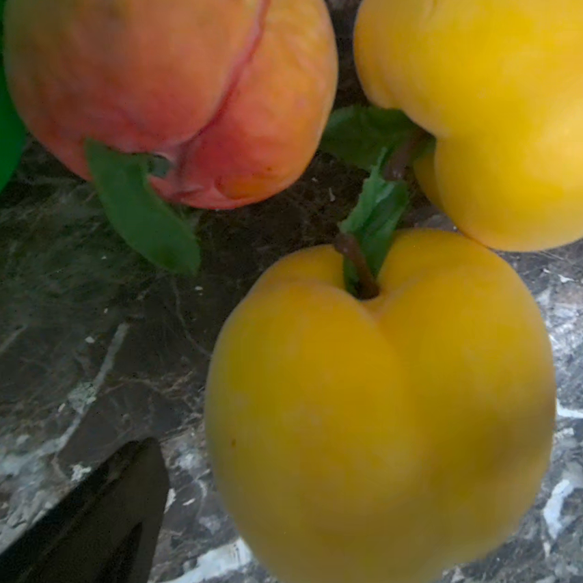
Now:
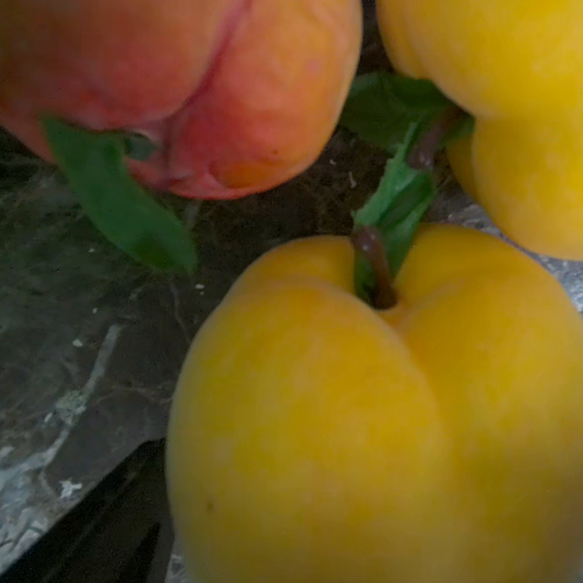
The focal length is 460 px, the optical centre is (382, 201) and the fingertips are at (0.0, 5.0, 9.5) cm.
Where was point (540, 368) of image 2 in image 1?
[496, 344]
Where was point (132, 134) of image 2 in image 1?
[155, 156]
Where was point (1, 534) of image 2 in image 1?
[16, 516]
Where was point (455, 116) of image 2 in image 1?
[420, 138]
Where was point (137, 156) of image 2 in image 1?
[157, 174]
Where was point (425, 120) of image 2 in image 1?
[395, 143]
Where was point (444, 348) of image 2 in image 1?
[415, 329]
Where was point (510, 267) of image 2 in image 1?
[469, 260]
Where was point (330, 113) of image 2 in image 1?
[312, 139]
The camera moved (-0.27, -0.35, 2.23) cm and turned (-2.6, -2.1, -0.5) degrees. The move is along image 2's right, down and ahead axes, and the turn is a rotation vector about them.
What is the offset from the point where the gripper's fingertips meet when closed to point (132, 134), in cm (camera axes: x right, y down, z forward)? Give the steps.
Same point in image 1: (155, 156)
Lens distortion: small
With the camera's turn undone = (155, 156) rotated by (2.6, 2.1, 0.5) degrees = (175, 134)
Shift in x = 175 - 132 = 43 px
Pixels from centre = 175 - 382 = -207 px
Depth = (focal length * move right - pixels from centre * move ahead) / shift = (460 * (-0.27) - (-207) * 2.23) / 43 = (-124.2 - (-461.61)) / 43 = 337.41 / 43 = 7.8 cm
Right of the camera = (x - centre x) * depth / focal length = (132 - 382) * 7.8 / 460 = -4.2 cm
Down from the camera = (y - centre y) * depth / focal length = (134 - 201) * 7.8 / 460 = -1.1 cm
Offset = (right, down, depth) - fingertips = (-4.2, -1.1, 7.8) - (0.0, 5.0, 9.5) = (-4.2, -6.1, -1.7) cm
Would the fingertips close on that exact spot? no
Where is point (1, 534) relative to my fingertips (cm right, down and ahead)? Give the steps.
Same point in image 1: (16, 516)
Lens distortion: small
With the camera's turn undone = (16, 516) rotated by (2.6, 2.1, 0.5) degrees = (50, 475)
Shift in y = 475 - 534 = -59 px
Pixels from centre = 475 - 201 = 274 px
Depth = (focal length * move down - pixels from centre * move ahead) / shift = (460 * (-0.35) - 274 * 2.23) / (-59) = (-161 - 611.02) / (-59) = -772.02 / (-59) = 13.1 cm
Right of the camera: about -10.9 cm
Down from the camera: about 8.9 cm
Offset = (right, down, depth) - fingertips = (-10.9, 8.9, 13.1) - (0.0, 5.0, 9.5) = (-10.9, 3.9, 3.6) cm
Would the fingertips close on that exact spot? no
